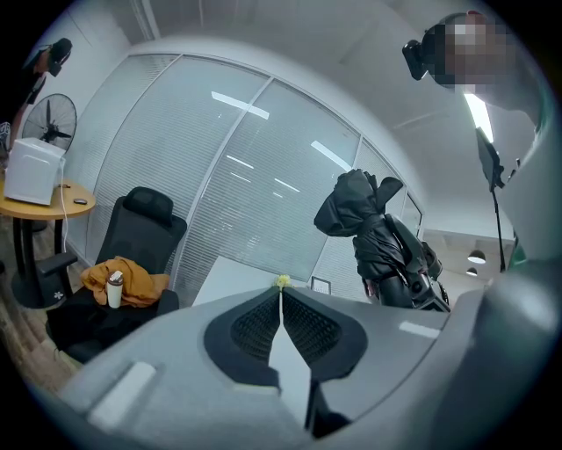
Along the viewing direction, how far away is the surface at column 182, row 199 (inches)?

32.3 inches

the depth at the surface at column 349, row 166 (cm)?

117.4 centimeters

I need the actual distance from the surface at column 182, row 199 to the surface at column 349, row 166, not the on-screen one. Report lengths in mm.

1496 millimeters

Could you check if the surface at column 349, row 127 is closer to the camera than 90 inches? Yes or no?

yes

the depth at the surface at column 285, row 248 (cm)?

105.3 centimeters

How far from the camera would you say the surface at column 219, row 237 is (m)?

0.916 meters

